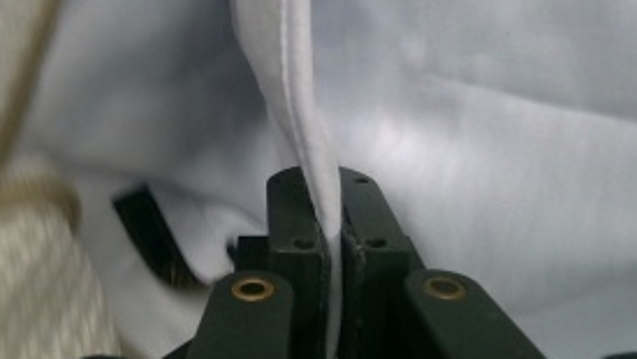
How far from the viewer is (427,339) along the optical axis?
66 millimetres

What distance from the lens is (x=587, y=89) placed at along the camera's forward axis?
0.194 metres

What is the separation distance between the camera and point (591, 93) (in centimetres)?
19.4

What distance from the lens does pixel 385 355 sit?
0.270 ft

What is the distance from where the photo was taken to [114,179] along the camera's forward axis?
0.145 metres

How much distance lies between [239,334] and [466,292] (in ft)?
0.108

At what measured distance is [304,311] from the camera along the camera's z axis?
82 mm

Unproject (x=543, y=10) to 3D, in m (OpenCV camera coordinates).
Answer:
(0.082, -0.062, 0.195)

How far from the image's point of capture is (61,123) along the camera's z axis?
138 millimetres

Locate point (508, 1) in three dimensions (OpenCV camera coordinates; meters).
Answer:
(0.069, -0.066, 0.193)

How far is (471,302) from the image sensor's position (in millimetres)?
71

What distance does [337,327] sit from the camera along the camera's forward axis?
0.089 m

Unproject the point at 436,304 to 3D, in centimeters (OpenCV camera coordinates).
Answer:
(1.6, 1.7, 7.0)
